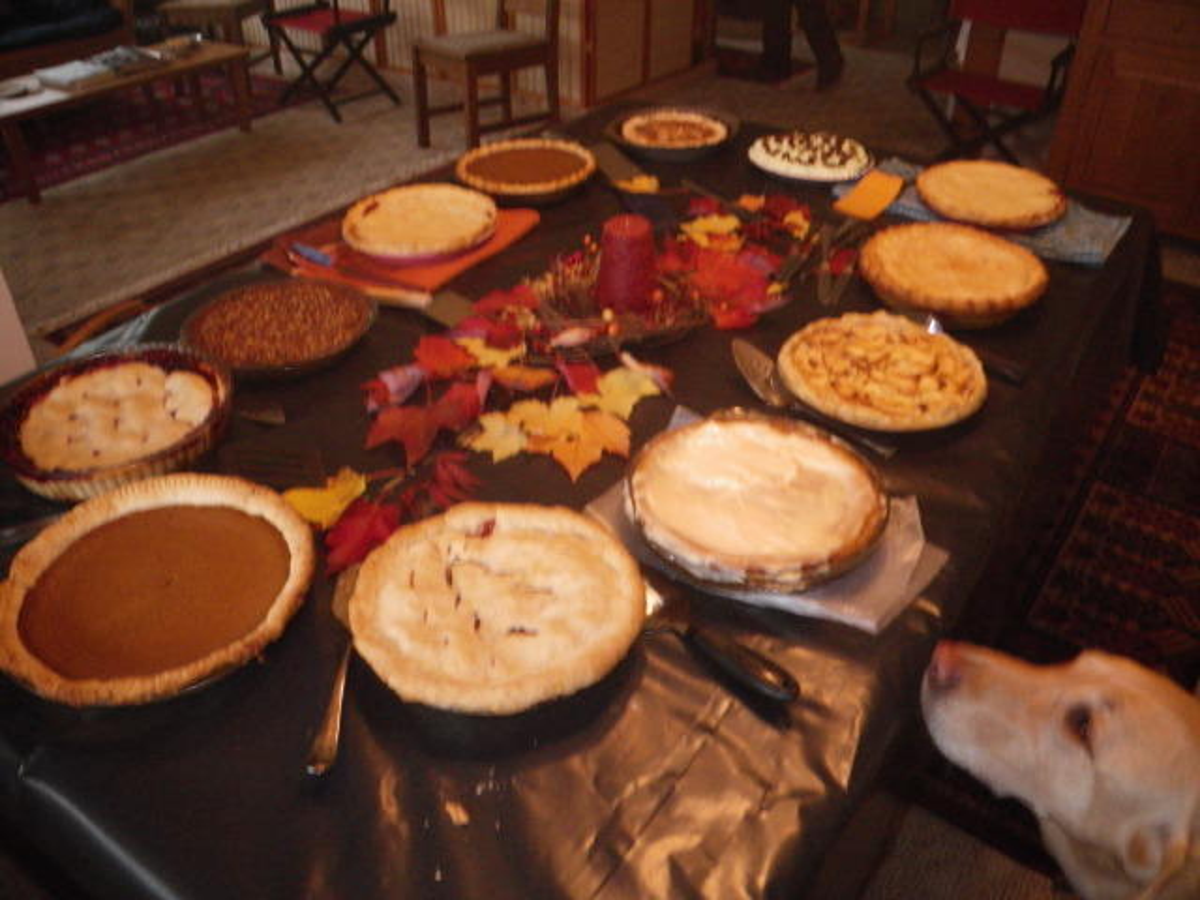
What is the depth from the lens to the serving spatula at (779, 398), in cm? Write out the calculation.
Opposite edges: (731, 342), (888, 458)
Actual size across the line of sight: about 24.0 cm
Apparent size = sqrt((888 - 731)^2 + (458 - 342)^2) = 195 px
Focal length: about 970 px
Distance = focal length * actual size / apparent size = 970 * 24.0 / 195 = 119.4 cm
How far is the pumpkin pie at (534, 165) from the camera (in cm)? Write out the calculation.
Opposite edges: (455, 168), (597, 168)
Actual size across the line of sight: about 25.6 cm
Apparent size = 597 - 455 = 142 px
Distance = focal length * actual size / apparent size = 970 * 25.6 / 142 = 174.9 cm
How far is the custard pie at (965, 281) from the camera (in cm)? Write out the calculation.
Opposite edges: (862, 244), (1040, 297)
Actual size across the line of sight: about 27.5 cm
Apparent size = sqrt((1040 - 862)^2 + (297 - 244)^2) = 186 px
Distance = focal length * actual size / apparent size = 970 * 27.5 / 186 = 143.4 cm
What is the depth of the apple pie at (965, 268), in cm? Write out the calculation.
Opposite edges: (862, 246), (1038, 299)
Actual size across the line of sight: about 27.2 cm
Apparent size = sqrt((1038 - 862)^2 + (299 - 246)^2) = 184 px
Distance = focal length * actual size / apparent size = 970 * 27.2 / 184 = 143.4 cm
